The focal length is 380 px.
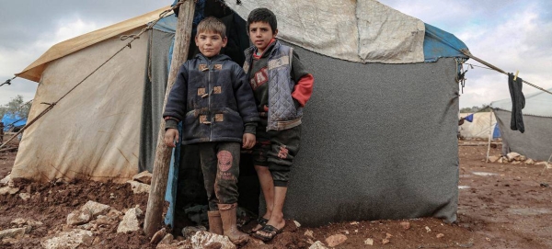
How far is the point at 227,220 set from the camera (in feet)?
7.90

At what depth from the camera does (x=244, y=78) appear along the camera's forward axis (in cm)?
249

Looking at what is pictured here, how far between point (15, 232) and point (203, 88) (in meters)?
1.67

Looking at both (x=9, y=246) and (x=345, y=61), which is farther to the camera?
(x=345, y=61)

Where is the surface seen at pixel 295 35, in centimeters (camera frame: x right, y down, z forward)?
(15, -70, 300)

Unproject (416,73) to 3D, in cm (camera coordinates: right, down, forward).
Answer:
(129, -47, 353)

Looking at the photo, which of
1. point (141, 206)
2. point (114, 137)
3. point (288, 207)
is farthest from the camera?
point (114, 137)

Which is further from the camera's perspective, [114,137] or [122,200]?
[114,137]

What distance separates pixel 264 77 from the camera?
259 cm

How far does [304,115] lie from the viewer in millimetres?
2986

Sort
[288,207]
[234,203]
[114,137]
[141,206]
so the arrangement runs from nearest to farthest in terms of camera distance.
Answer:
[234,203], [288,207], [141,206], [114,137]

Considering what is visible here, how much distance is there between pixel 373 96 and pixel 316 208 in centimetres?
110

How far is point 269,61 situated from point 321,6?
3.74ft

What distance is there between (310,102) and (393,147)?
36.0 inches

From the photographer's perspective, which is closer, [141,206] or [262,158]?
[262,158]

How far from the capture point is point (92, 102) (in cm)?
493

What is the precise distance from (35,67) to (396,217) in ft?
15.3

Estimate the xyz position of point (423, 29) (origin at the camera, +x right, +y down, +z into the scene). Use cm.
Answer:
(137, -88, 357)

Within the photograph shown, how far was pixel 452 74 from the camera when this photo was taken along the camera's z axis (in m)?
3.62

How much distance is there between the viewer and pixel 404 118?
11.2 feet

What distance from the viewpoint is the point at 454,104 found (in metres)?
3.64

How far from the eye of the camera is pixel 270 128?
8.09 ft

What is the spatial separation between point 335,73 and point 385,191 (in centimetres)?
110
